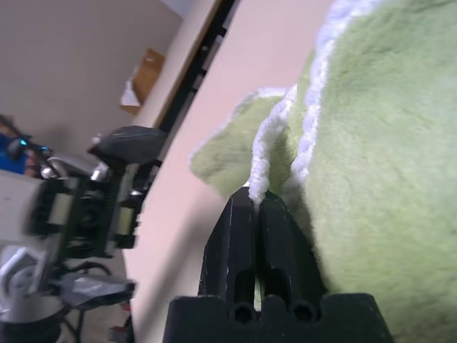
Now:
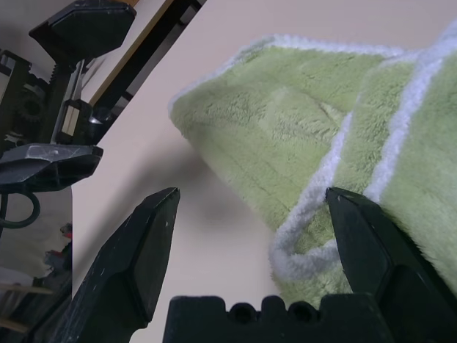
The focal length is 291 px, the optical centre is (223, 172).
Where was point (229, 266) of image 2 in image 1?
hidden
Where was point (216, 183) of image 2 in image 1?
hidden
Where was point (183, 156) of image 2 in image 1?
[219, 208]
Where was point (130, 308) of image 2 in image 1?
on the gripper
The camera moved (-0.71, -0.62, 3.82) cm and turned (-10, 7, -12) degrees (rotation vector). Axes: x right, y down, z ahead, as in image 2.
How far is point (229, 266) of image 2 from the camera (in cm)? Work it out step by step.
Match in image 1: hidden, so can't triangulate
Depth by eye ≈ 17.1 cm
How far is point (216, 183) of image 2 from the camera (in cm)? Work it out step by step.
Match in image 1: hidden, so can't triangulate
Depth by eye ≈ 22.2 cm
